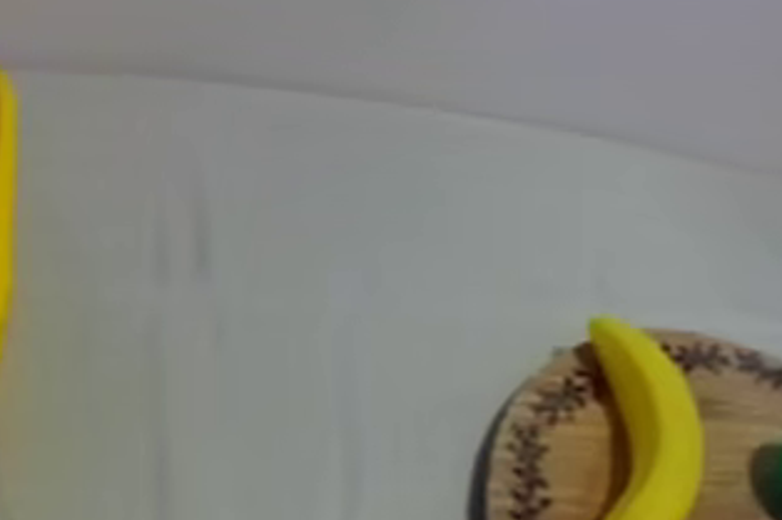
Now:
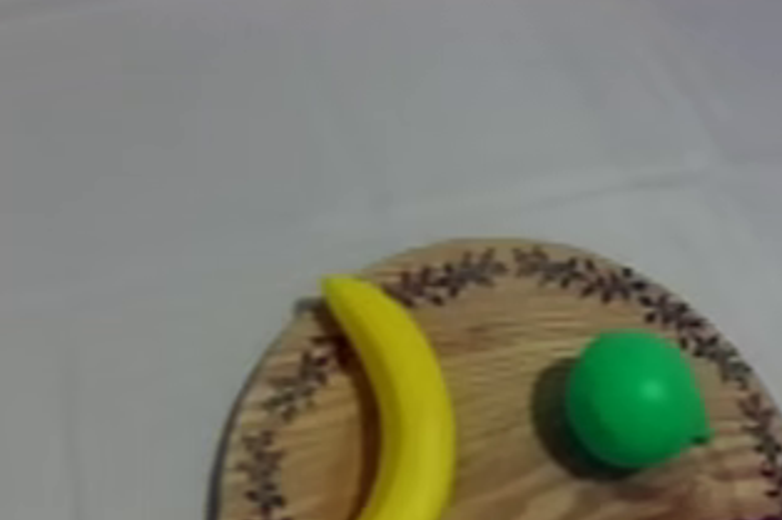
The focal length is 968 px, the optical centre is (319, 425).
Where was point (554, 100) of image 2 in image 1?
[760, 265]
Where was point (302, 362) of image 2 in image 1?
[564, 384]
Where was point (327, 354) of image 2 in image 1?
[585, 384]
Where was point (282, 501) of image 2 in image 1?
[544, 483]
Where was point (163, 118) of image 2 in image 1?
[443, 197]
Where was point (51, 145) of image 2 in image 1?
[346, 191]
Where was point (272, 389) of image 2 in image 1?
[539, 397]
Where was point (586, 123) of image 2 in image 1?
out of view
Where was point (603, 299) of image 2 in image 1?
out of view
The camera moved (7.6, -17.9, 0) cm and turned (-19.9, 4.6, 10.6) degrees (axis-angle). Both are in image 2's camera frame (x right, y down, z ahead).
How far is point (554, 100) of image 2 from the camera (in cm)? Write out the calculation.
Match in image 1: (760, 265)
Lens distortion: too large to triangulate
Estimated depth ≈ 58.9 cm
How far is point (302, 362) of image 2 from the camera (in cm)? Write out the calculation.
Match in image 1: (564, 384)
Lens distortion: small
Without the rotation = (564, 384) rotated by (19.9, -4.6, -10.6) degrees = (455, -9)
Parallax in y = -9 − 362 = -371 px
Pixels from centre = -9 − 425 = -434 px
Depth = (focal length × move down − pixels from centre × move ahead) ÷ parallax = (968 × (-17.9) − (-434) × 0) ÷ (-371) = (-17327.2 − 0) ÷ (-371) = -17327.2 ÷ (-371) = 46.7 cm
